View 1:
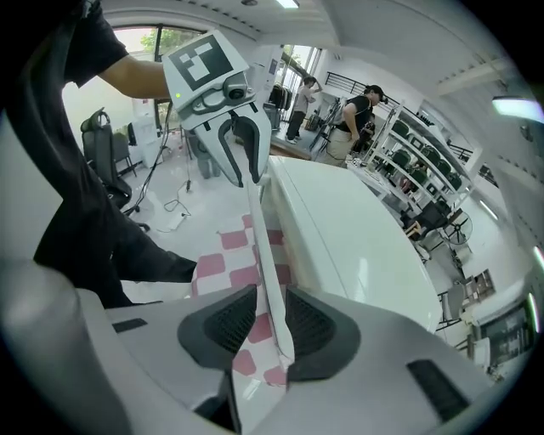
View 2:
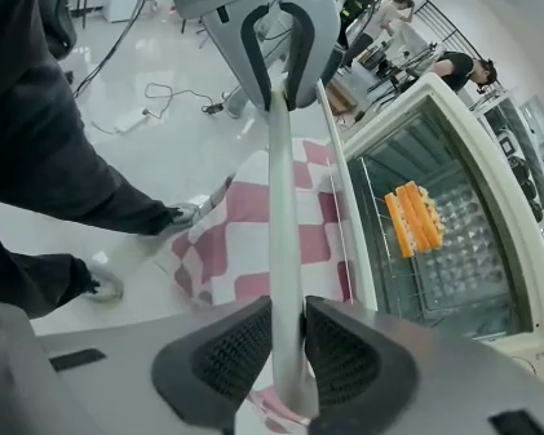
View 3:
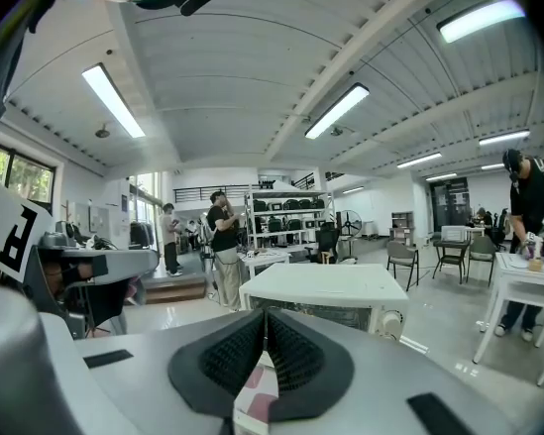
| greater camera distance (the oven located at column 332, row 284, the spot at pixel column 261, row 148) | spot at pixel column 261, row 148 |
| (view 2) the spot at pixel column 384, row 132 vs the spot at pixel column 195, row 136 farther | spot at pixel column 195, row 136 |
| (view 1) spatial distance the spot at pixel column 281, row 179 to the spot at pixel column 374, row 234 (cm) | 17 |
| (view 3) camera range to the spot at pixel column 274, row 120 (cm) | 232 |
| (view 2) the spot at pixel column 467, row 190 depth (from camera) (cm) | 30 |
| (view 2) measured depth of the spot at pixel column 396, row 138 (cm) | 27 |
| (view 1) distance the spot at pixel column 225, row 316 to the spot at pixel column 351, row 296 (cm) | 13 |
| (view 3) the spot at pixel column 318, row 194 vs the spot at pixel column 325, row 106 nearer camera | spot at pixel column 325, row 106 |
